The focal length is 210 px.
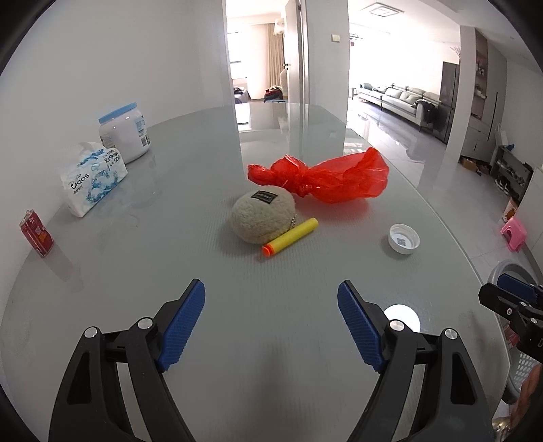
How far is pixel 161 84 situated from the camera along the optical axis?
3.251ft

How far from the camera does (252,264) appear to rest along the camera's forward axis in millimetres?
209

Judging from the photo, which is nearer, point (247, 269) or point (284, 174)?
point (247, 269)

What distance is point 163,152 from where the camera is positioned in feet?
1.60

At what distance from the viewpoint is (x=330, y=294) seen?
179mm

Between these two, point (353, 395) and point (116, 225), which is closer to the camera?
point (353, 395)

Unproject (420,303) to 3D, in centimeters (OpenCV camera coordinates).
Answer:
(14.8, 7.5, 15.7)

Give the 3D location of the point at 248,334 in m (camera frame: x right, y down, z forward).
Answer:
(-0.019, 0.088, 0.156)

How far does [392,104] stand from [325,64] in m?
3.50

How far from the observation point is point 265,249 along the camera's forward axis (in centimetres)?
20.7

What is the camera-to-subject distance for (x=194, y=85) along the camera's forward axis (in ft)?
4.71

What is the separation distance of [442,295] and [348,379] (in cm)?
13.5

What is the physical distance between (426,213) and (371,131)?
3320 mm

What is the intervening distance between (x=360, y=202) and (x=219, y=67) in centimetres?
208.6

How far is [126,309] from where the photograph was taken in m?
0.17

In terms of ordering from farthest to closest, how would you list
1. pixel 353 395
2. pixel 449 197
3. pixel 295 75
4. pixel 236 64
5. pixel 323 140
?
pixel 236 64, pixel 295 75, pixel 449 197, pixel 323 140, pixel 353 395

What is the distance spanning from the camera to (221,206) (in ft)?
0.93

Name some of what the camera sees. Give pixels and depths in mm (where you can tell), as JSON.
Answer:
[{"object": "white jar", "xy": [126, 133], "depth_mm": 410}, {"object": "tissue pack", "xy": [92, 177]}, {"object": "beige plush pouch", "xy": [263, 218], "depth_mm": 203}, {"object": "white bottle cap", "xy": [403, 239], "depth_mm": 213}, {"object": "yellow foam dart", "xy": [291, 236], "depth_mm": 218}, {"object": "crumpled red plastic bag", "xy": [326, 177], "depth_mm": 247}]
